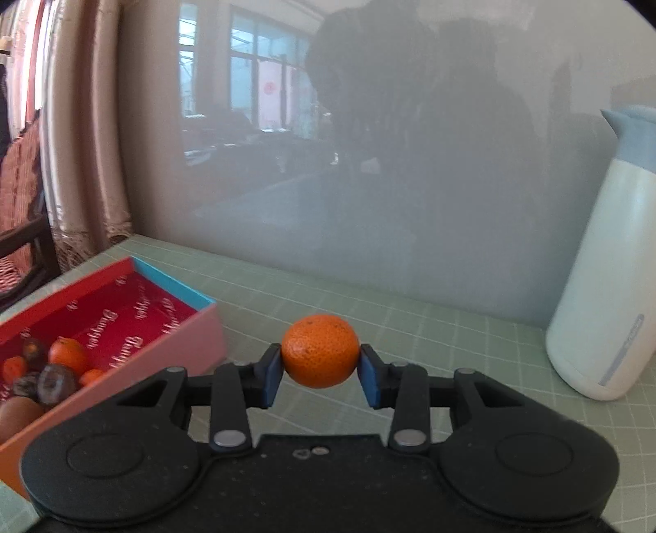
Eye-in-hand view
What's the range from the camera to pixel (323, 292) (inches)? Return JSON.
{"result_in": 15}

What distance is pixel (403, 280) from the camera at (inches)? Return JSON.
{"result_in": 16}

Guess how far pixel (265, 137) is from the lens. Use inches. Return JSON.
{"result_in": 16}

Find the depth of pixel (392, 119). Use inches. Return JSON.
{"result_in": 12}

